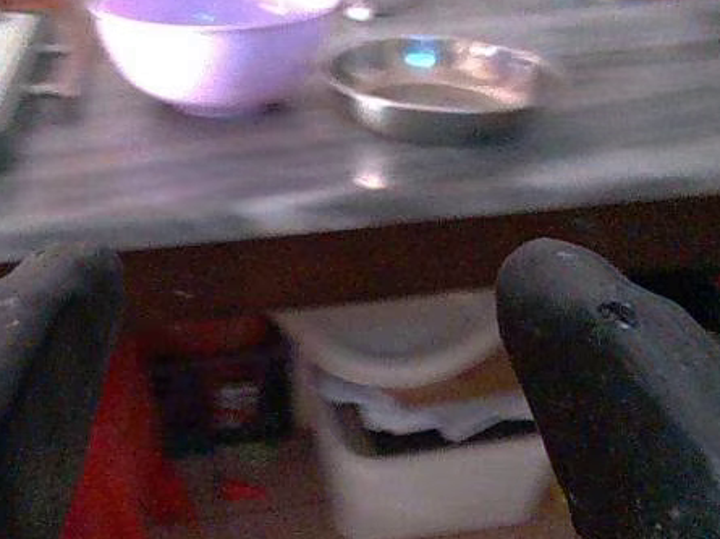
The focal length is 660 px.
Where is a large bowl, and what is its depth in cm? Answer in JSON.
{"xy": [214, 34], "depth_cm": 31.1}
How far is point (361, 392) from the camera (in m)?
0.797
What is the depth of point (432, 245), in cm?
30.7
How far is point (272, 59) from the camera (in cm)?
32.8
